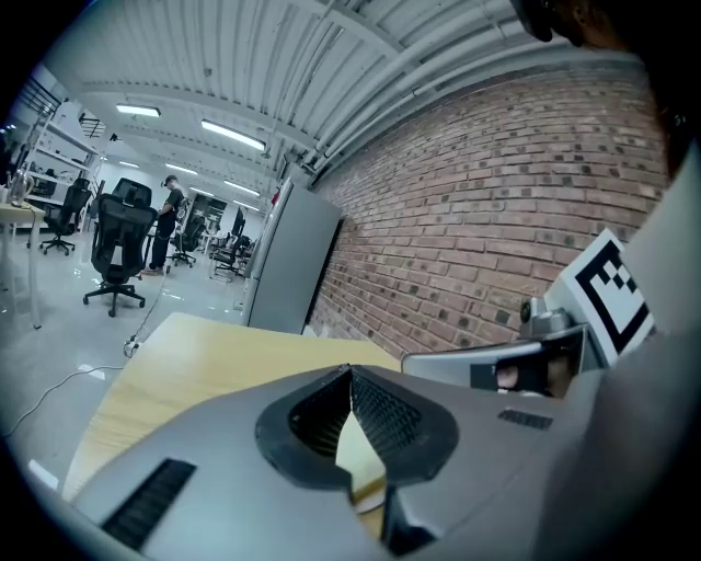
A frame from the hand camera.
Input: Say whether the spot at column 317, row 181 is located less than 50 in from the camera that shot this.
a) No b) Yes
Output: a
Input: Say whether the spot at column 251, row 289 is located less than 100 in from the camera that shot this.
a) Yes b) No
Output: a
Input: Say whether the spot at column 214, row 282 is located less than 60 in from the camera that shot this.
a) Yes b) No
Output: b
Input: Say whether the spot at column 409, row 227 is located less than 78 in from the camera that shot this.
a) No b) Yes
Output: b
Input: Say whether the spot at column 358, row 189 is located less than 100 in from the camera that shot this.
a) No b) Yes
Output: b
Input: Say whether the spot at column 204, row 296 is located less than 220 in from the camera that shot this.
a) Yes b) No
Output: a
